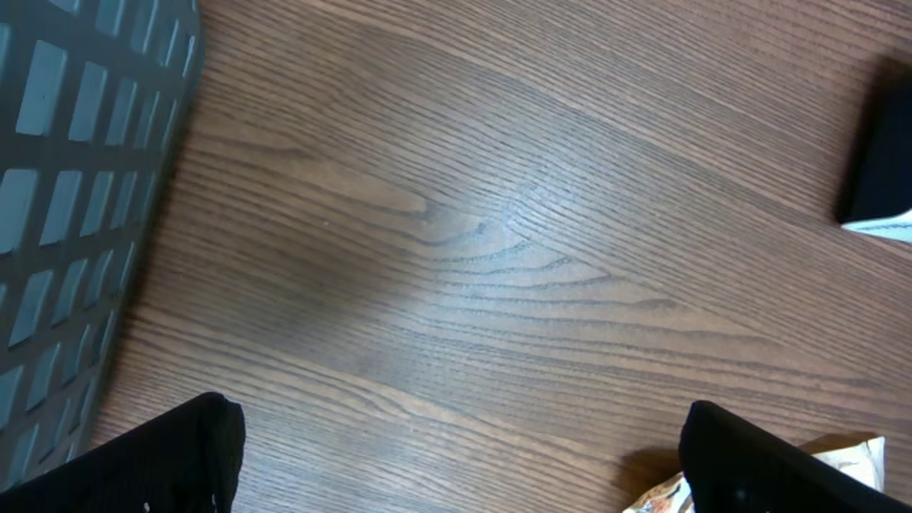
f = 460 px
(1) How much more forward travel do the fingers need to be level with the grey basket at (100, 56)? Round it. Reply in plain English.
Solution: Estimated 4 in.
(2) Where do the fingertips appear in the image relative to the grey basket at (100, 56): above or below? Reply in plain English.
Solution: In the image, the fingertips are below the grey basket at (100, 56).
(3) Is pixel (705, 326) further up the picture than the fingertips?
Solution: Yes.
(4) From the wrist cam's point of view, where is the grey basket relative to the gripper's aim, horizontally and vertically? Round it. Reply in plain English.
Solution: Move the gripper 5 in left and 3 in up.
